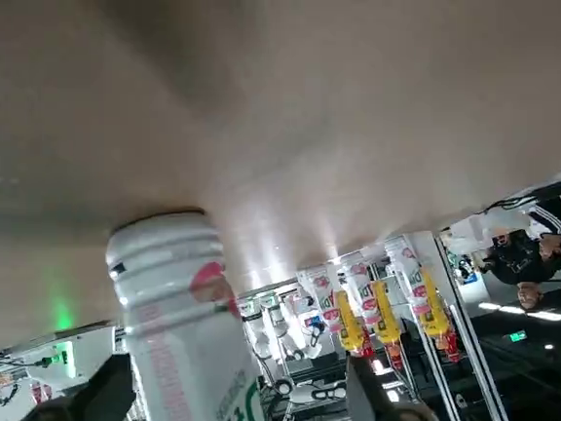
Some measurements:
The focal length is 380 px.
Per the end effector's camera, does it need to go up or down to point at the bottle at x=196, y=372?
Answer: down
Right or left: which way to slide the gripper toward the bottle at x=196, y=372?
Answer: left
